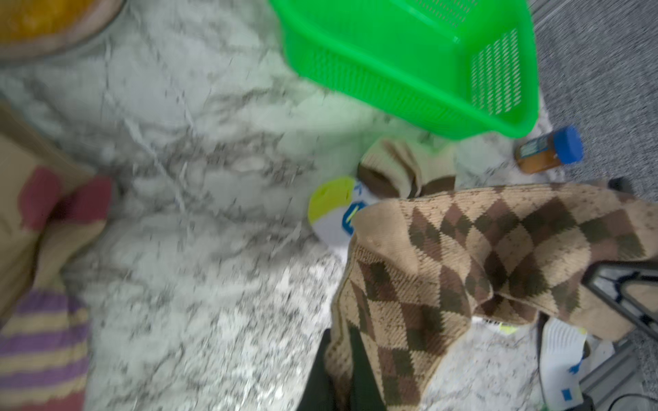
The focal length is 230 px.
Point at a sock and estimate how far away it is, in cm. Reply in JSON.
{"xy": [341, 196], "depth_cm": 26.1}
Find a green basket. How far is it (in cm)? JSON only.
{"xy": [437, 60], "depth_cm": 39.2}
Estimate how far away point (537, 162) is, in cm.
40.9
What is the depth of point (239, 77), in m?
0.263
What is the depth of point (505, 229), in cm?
15.7
